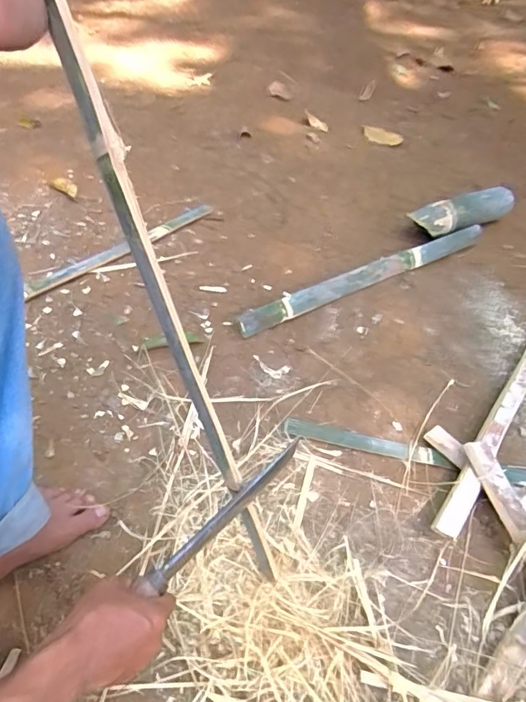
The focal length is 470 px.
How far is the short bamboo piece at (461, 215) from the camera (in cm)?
112.6
